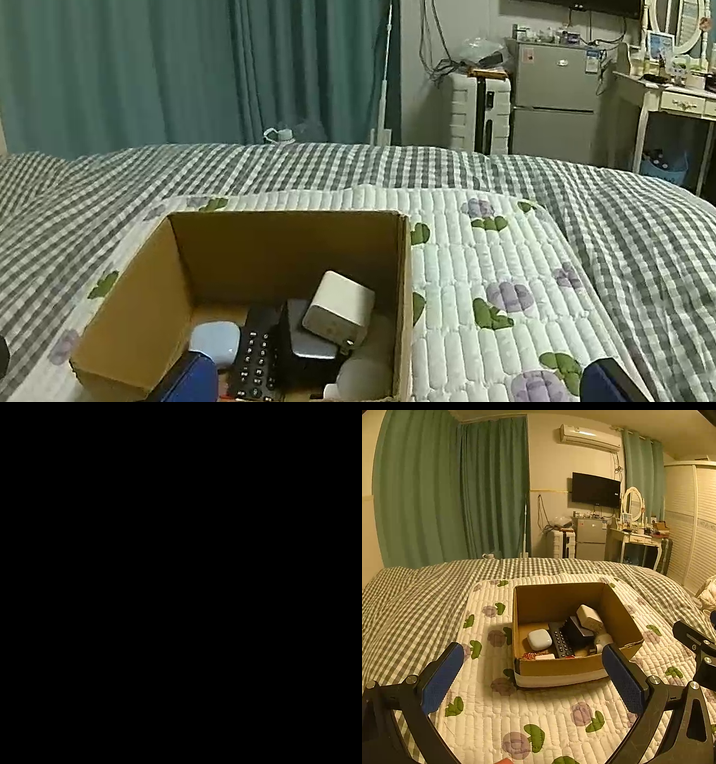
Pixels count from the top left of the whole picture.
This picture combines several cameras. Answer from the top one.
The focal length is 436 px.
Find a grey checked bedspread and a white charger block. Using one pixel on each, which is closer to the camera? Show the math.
Grey checked bedspread: pixel (684, 237), depth ≈ 40.3 cm
White charger block: pixel (340, 306), depth ≈ 33.3 cm
Depths: 33.3 < 40.3
Answer: white charger block
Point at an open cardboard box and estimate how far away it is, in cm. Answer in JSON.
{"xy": [135, 315], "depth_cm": 29.8}
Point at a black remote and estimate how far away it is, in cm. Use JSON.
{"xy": [258, 357], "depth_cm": 34.2}
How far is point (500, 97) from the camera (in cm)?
181.2
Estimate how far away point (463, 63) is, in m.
1.957
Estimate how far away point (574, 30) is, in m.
1.998
